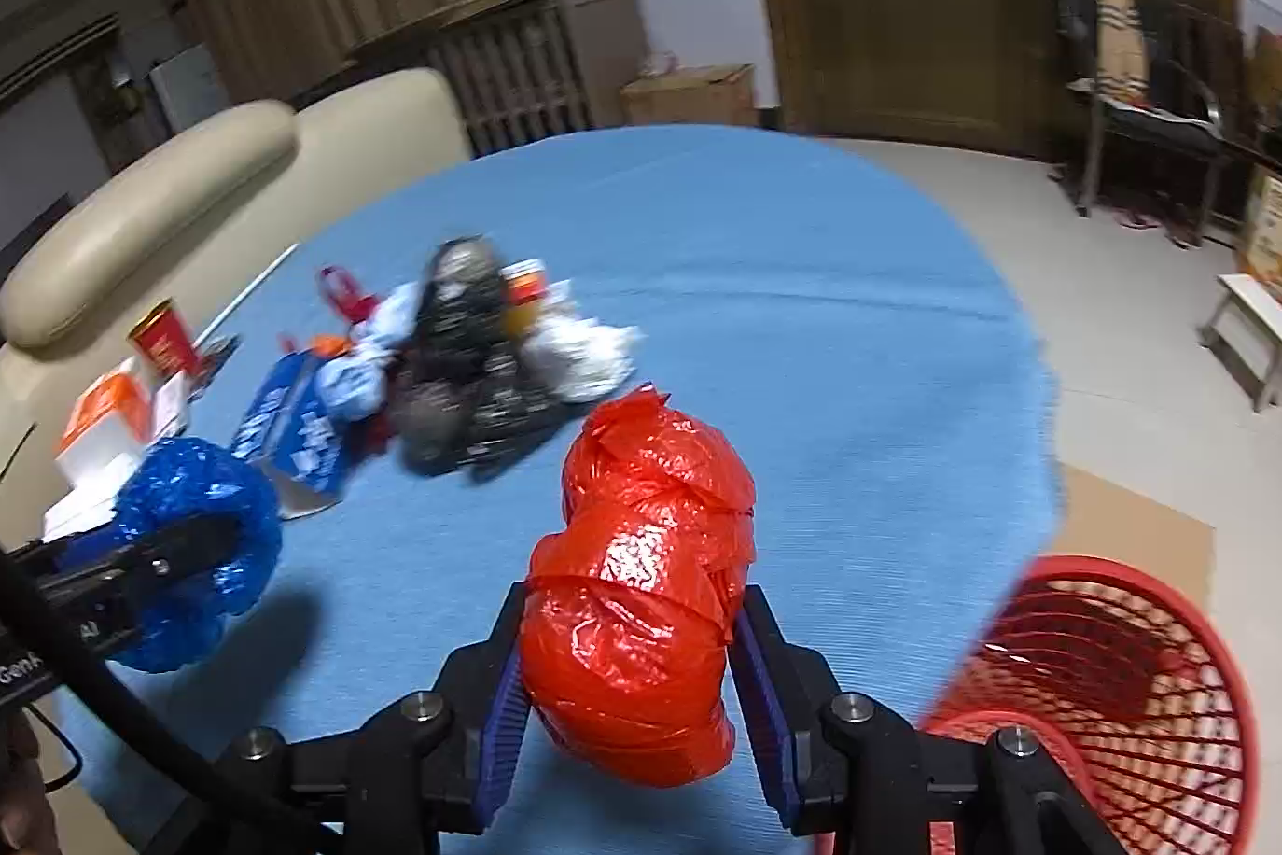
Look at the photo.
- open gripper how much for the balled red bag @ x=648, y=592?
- Approx. 40 mm
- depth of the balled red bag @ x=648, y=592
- Approx. 94 mm
